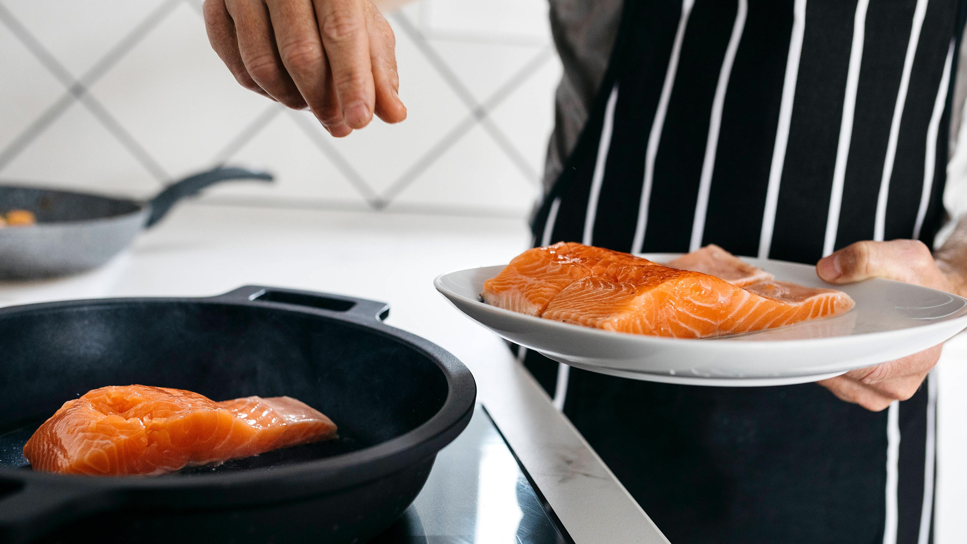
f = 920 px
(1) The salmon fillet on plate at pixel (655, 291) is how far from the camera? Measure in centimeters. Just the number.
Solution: 36.1
